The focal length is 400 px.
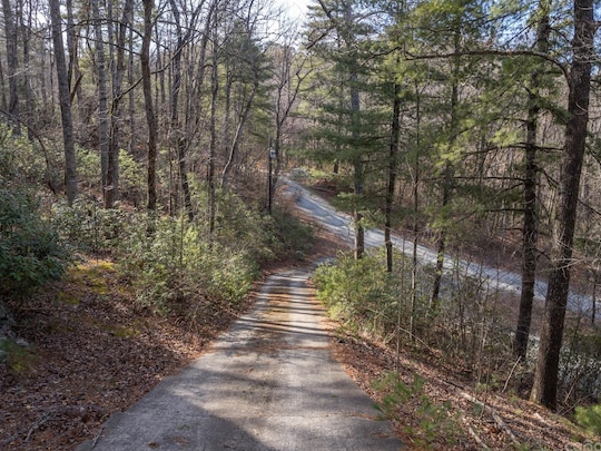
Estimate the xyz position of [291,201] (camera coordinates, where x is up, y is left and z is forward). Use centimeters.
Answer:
(220, 84, 3621)

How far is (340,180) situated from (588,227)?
7.78 meters

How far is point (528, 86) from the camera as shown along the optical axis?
7.19 metres

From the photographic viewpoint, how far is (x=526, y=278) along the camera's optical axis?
9.02 metres

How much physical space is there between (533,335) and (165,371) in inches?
405

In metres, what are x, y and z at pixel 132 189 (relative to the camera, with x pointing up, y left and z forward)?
(1.74, 8.20, 19.85)

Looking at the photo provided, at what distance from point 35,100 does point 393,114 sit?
19.8m

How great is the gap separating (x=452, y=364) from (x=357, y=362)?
9.18 ft

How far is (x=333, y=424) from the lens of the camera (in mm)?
4808

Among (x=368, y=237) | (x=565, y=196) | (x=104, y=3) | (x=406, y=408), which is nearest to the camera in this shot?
(x=406, y=408)

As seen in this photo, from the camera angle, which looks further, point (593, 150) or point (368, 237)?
point (368, 237)

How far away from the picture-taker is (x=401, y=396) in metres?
4.54

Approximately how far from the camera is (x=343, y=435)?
4.52 m

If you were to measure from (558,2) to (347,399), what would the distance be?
7685mm

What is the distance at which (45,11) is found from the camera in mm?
19642

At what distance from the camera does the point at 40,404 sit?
461cm

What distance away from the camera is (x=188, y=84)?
18.2 metres

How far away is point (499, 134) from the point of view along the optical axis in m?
7.12

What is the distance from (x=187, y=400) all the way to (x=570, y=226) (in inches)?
258

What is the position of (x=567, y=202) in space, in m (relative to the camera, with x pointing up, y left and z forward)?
(0.39, -4.43, 6.64)

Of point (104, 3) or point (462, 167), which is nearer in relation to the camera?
point (462, 167)

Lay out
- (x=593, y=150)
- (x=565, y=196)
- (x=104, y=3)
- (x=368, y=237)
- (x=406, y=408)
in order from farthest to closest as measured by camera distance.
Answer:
(x=368, y=237) → (x=104, y=3) → (x=593, y=150) → (x=565, y=196) → (x=406, y=408)

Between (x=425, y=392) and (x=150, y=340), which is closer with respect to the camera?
(x=425, y=392)
